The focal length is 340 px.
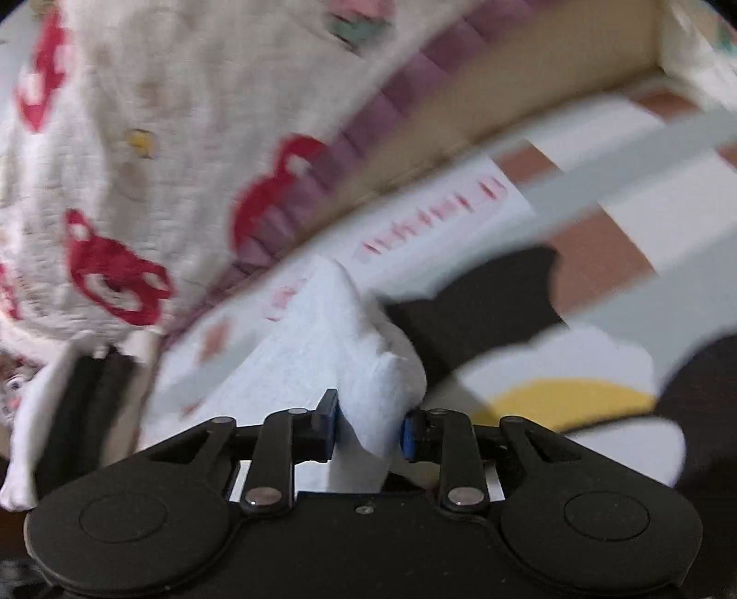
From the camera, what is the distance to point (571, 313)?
0.165m

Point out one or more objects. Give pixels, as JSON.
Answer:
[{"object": "white cloth", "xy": [322, 341]}]

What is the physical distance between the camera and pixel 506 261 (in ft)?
0.706

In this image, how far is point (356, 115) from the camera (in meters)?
0.307

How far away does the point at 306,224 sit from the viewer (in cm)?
39.9

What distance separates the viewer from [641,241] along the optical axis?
154 mm

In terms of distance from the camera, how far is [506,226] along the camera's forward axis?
0.233m

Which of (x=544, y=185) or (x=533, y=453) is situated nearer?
(x=533, y=453)

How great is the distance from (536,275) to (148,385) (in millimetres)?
589

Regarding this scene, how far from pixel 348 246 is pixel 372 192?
0.076 meters

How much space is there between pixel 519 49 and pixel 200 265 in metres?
0.475

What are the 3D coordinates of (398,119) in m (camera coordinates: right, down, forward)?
(0.036, -0.205, 0.309)

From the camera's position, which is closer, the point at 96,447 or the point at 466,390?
the point at 466,390

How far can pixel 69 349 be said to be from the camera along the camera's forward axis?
39.8 cm

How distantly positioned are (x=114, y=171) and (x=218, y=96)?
6.93 inches

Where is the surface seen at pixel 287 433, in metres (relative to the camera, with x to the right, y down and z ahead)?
(-0.019, 0.029, 0.082)

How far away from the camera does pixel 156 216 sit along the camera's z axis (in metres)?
0.378

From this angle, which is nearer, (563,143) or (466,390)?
(466,390)
